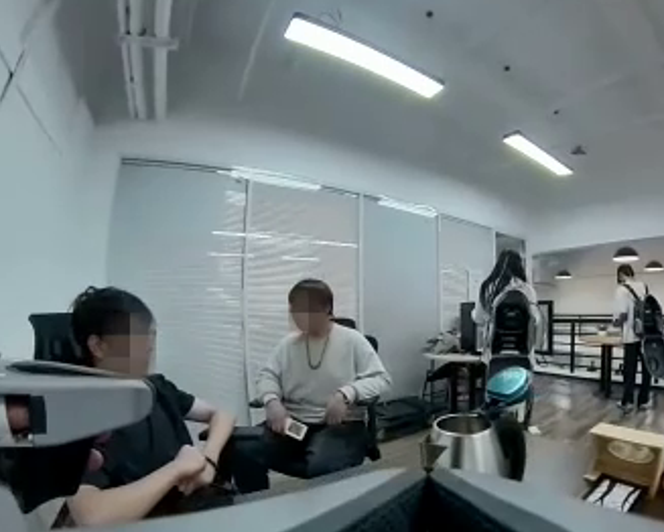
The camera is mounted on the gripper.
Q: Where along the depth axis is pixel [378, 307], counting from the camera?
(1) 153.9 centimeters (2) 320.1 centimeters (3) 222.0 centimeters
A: (2) 320.1 centimeters
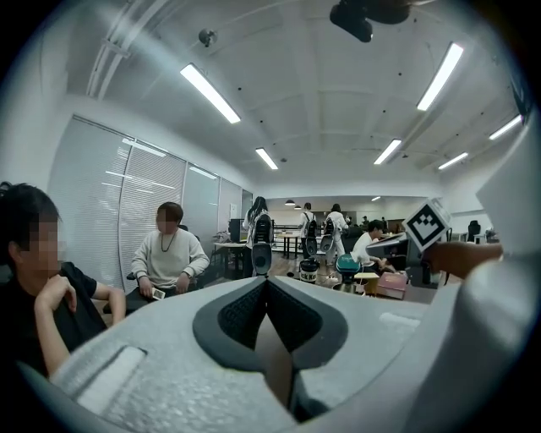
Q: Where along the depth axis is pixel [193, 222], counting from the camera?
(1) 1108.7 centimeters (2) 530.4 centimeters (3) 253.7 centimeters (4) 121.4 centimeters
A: (3) 253.7 centimeters
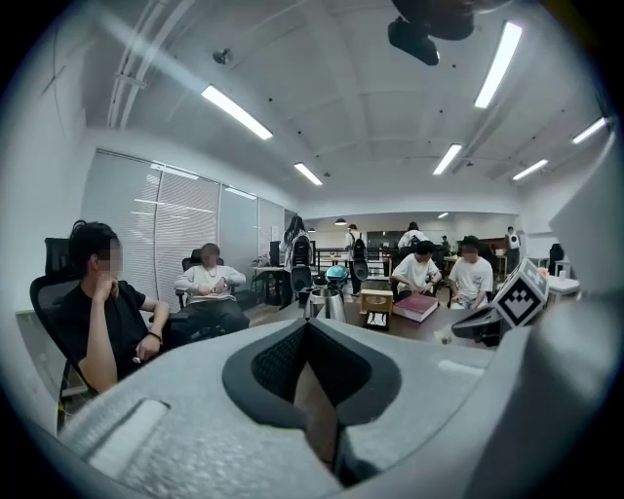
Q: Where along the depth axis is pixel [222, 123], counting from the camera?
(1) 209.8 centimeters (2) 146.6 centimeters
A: (1) 209.8 centimeters
